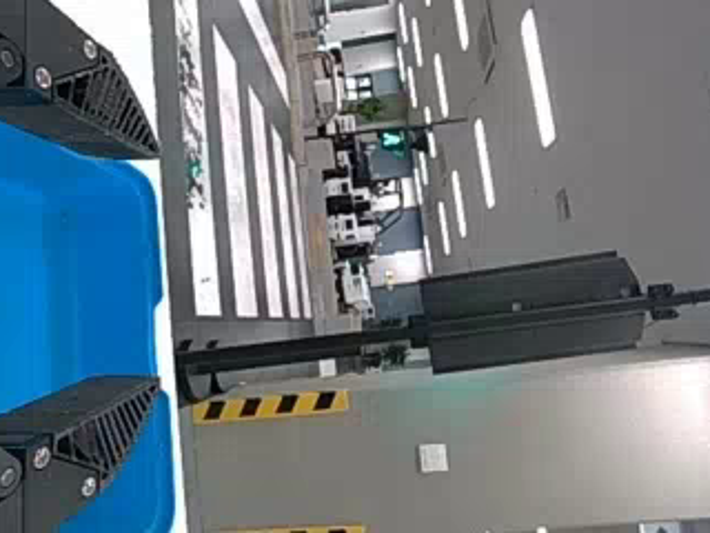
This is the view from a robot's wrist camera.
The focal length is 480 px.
Q: Estimate how far from the lens pixel <642, 438> is. No need to be exact. Spell it out.
A: Two hundred twenty-four centimetres
Q: Relative to pixel <98, 289>, how far back does pixel <629, 451> sit? No need to be exact. Spell it out.
A: One hundred eighty-one centimetres
Q: How far into the scene is pixel <145, 363>, counting from the camera? No need to be exact. Spell it out.
A: Forty-two centimetres
Q: Please tell me the depth of pixel <502, 29> as seen from the camera. No need to be exact. Spell it out.
A: Five hundred twenty-nine centimetres
